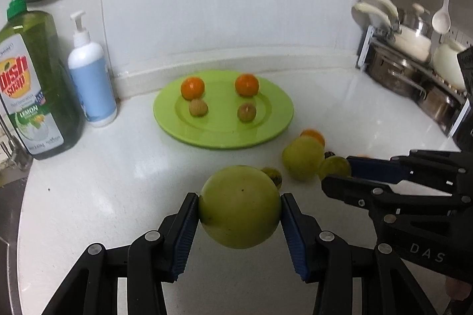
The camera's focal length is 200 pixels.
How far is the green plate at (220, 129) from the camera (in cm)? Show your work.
True size ≈ 21.6 cm
Edges: (153, 109), (293, 109)
Apparent size = 293 − 153 = 140 px
Distance = focal length × true size ÷ apparent size = 200 × 21.6 ÷ 140 = 30.9 cm
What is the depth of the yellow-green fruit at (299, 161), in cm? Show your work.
True size ≈ 4.9 cm
Edges: (288, 172), (319, 142)
Apparent size = √((319 − 288)² + (172 − 142)²) = 43 px
Distance = focal length × true size ÷ apparent size = 200 × 4.9 ÷ 43 = 22.8 cm
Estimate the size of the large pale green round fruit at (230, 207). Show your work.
True size ≈ 4.5 cm
Edges: (198, 207), (280, 207)
Apparent size = 280 − 198 = 82 px
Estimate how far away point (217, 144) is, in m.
0.24
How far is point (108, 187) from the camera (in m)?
0.20
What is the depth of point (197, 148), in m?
0.26
